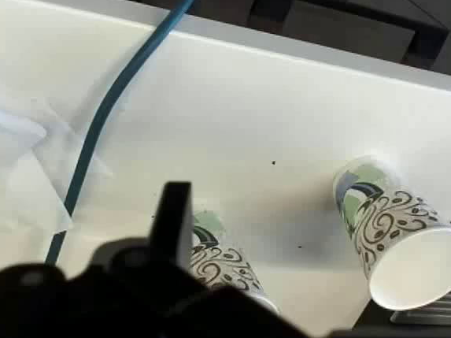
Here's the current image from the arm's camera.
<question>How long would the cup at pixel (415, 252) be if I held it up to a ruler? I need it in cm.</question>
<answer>12.5</answer>
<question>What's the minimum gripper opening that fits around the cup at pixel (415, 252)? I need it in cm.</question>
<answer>7.3</answer>
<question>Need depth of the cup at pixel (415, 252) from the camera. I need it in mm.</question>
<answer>443</answer>
